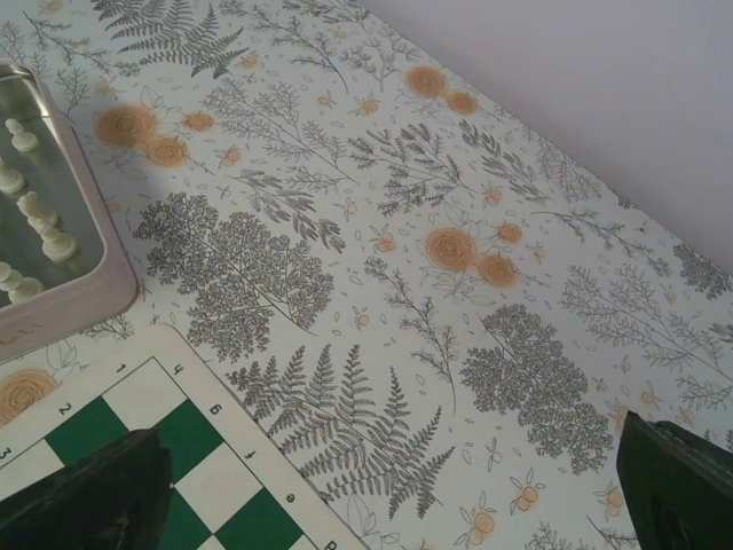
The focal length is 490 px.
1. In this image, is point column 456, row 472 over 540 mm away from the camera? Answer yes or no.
No.
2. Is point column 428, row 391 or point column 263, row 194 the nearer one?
Point column 428, row 391.
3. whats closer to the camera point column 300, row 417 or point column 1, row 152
Point column 300, row 417.
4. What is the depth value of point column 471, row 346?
~357 mm.
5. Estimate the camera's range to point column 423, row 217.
~402 mm.
